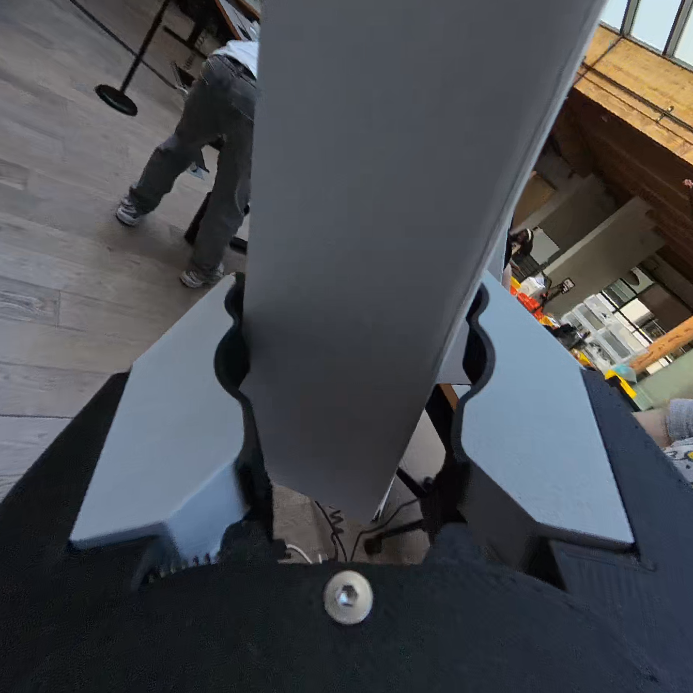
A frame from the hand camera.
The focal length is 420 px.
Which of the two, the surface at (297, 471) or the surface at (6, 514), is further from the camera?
The surface at (297, 471).
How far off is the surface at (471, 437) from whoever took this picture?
Approximately 7.6 cm.
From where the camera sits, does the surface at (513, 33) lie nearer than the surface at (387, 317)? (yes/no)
Yes.
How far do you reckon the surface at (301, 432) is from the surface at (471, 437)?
Approximately 6.8 cm.
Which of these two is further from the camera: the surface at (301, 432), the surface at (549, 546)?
The surface at (301, 432).
